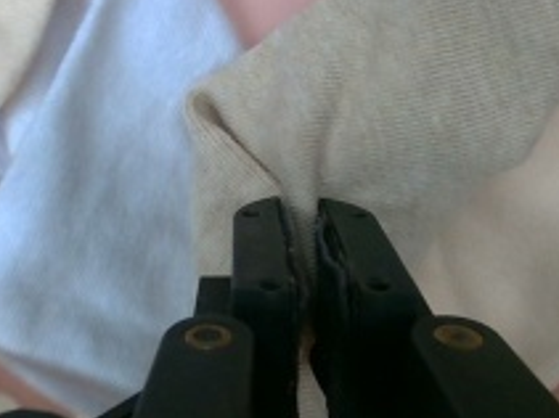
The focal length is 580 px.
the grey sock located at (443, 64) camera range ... 82 mm
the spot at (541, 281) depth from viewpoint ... 122 mm
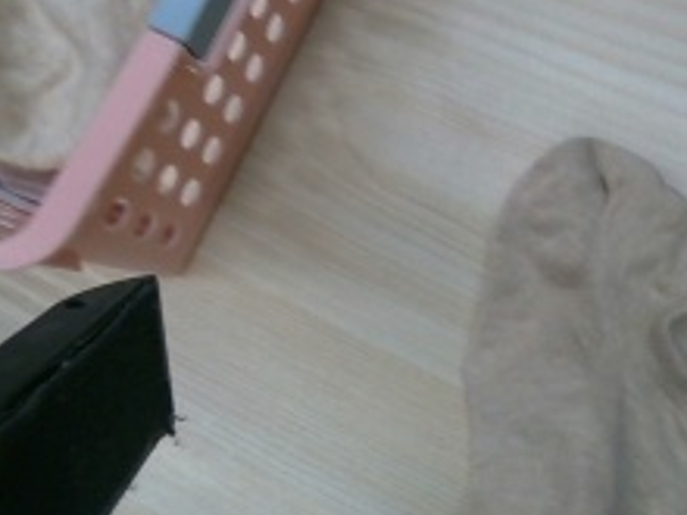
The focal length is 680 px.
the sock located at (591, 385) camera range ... 202 mm
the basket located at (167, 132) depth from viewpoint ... 193 mm
